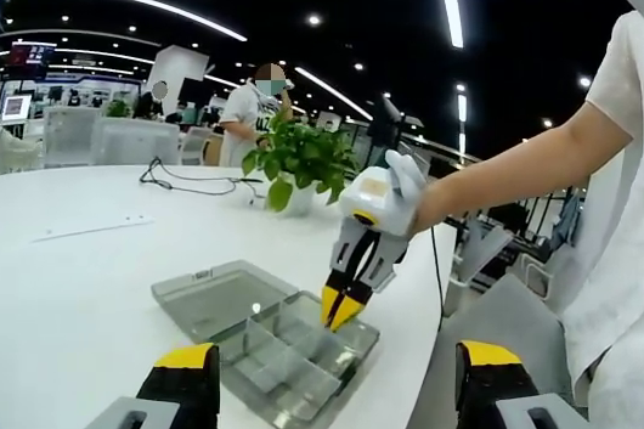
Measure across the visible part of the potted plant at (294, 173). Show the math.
Real size ≈ 27.0 cm
Edge pixels: (271, 207), (325, 130)
Size in pixels = √((325 - 271)² + (207 - 130)²) = 94 px
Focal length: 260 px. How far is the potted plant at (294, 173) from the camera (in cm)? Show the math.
Distance from the camera = focal length · real size / size in pixels = 260 · 27.0 / 94 = 74.7 cm
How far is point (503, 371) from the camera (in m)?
0.072
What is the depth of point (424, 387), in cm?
27.3
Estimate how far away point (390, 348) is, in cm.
32.7
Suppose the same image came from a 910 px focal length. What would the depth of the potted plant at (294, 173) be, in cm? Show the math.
Distance from the camera = focal length · real size / size in pixels = 910 · 27.0 / 94 = 261.4 cm
